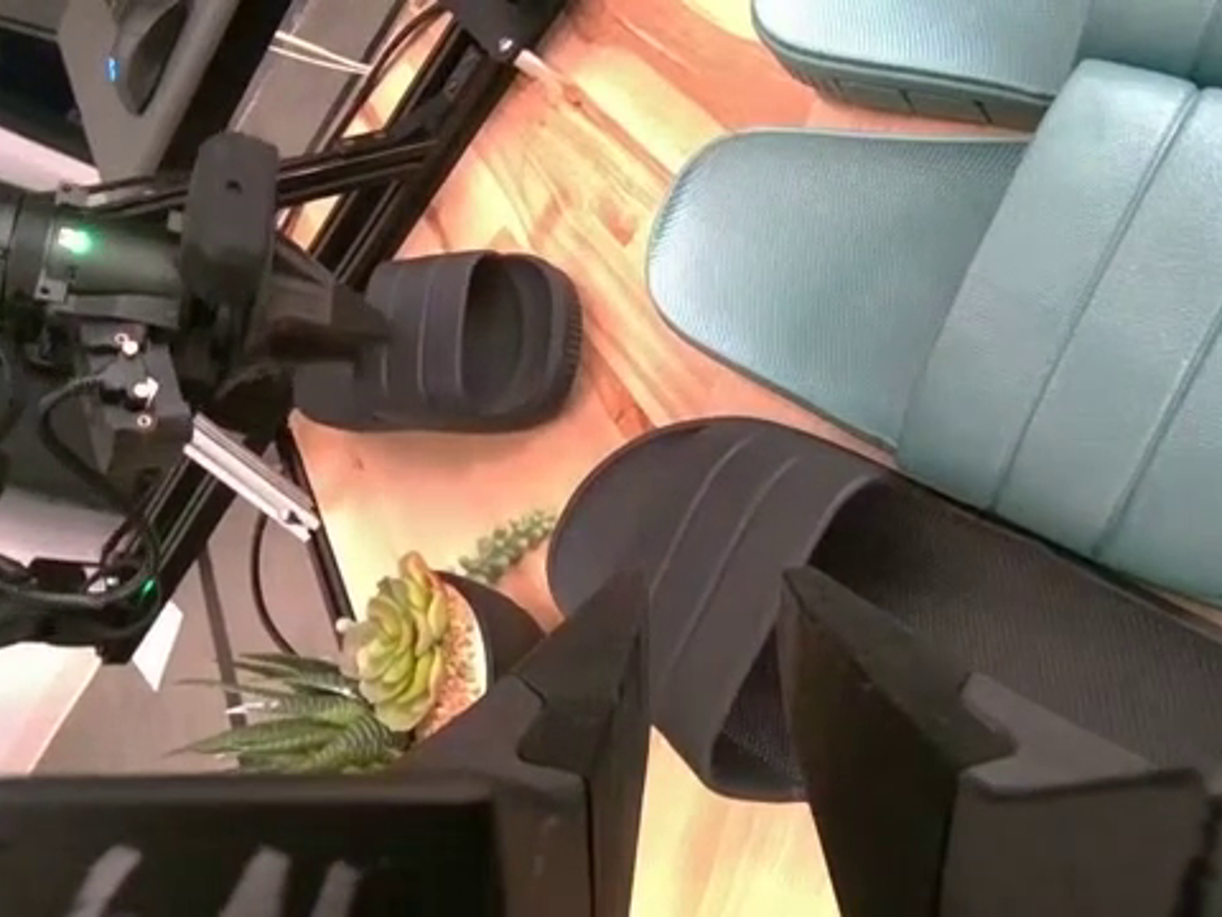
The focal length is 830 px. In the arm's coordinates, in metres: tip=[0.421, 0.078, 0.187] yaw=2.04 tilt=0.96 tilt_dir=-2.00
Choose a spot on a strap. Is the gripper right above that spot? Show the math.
Strap: at (1207, 250)
Going straight down, the gripper lands at: (1033, 669)
Offset right in the image: about 0.056 m
Offset up in the image: about 0.073 m
Image right, in the arm's axes = (cos(yaw), sin(yaw)) = (cos(2.04), sin(2.04)) = (-0.452, 0.892)
Image up, in the arm's axes = (-sin(yaw), cos(yaw)) = (-0.892, -0.452)
Move = offset right * image right + offset up * image up = 0.056 * (-0.452, 0.892) + 0.073 * (-0.892, -0.452) = (-0.090, 0.017) m
New position = tip + move = (0.421, 0.078) + (-0.090, 0.017) = (0.331, 0.095) m
Distance to move = sqrt((-0.090)^2 + 0.017^2) = 0.092 m
Lined up (within 0.02 m)? 0.092 >= 0.02, so no
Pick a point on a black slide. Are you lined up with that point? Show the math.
Black slide: at (472, 370)
Going straight down, the gripper lands at: (1033, 669)
Offset right in the image: about -0.252 m
Offset up in the image: about 0.164 m
Image right, in the arm's axes = (cos(yaw), sin(yaw)) = (cos(2.04), sin(2.04)) = (-0.452, 0.892)
Image up, in the arm's axes = (-sin(yaw), cos(yaw)) = (-0.892, -0.452)
Move = offset right * image right + offset up * image up = -0.252 * (-0.452, 0.892) + 0.164 * (-0.892, -0.452) = (-0.032, -0.299) m
New position = tip + move = (0.421, 0.078) + (-0.032, -0.299) = (0.389, -0.221) m
Distance to move = sqrt((-0.032)^2 + (-0.299)^2) = 0.301 m
Lined up (within 0.02 m)? 0.301 >= 0.02, so no
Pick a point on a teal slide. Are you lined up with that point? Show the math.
Teal slide: at (1113, 314)
Going straight down, the gripper lands at: (1033, 669)
Offset right in the image: about 0.039 m
Offset up in the image: about 0.066 m
Image right, in the arm's axes = (cos(yaw), sin(yaw)) = (cos(2.04), sin(2.04)) = (-0.452, 0.892)
Image up, in the arm's axes = (-sin(yaw), cos(yaw)) = (-0.892, -0.452)
Move = offset right * image right + offset up * image up = 0.039 * (-0.452, 0.892) + 0.066 * (-0.892, -0.452) = (-0.076, 0.005) m
New position = tip + move = (0.421, 0.078) + (-0.076, 0.005) = (0.345, 0.083) m
Distance to move = sqrt((-0.076)^2 + 0.005^2) = 0.076 m
Lined up (within 0.02 m)? 0.076 >= 0.02, so no
